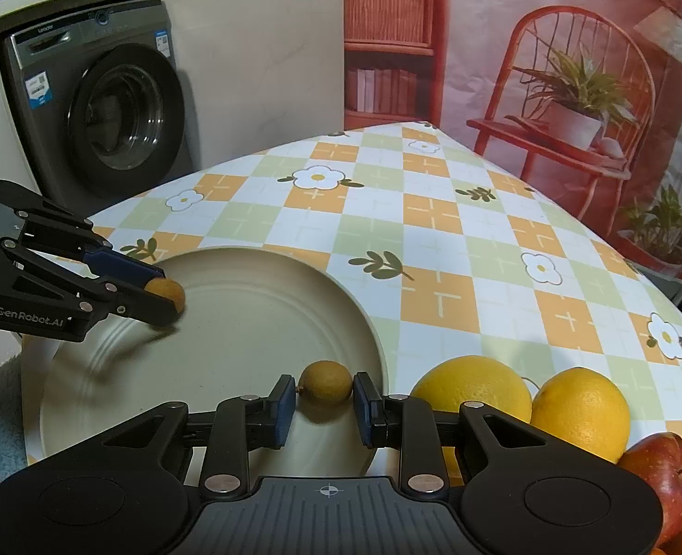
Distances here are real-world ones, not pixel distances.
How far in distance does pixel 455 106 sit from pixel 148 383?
0.742 m

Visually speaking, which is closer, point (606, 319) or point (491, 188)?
point (606, 319)

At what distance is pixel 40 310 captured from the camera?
0.344 ft

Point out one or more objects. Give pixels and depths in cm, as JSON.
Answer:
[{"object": "washing machine", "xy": [105, 107], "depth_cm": 80.0}]

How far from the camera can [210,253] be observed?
0.226 m

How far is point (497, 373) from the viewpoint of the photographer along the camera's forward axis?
0.134 meters

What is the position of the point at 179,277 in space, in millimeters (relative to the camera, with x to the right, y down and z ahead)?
(-111, -1, 220)

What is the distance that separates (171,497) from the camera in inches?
1.81

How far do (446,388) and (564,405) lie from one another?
0.208 feet

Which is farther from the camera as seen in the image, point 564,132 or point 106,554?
point 564,132

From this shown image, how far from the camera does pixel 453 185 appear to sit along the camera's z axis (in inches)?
14.20

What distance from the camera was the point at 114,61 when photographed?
649 mm

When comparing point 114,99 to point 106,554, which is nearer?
point 106,554

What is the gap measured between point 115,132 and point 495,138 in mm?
1134

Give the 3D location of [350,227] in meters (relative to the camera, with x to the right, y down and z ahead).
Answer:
(0.008, -0.043, 0.293)

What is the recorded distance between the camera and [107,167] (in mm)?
755

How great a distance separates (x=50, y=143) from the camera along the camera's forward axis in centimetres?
56.6

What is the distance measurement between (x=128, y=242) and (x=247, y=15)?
3.151ft
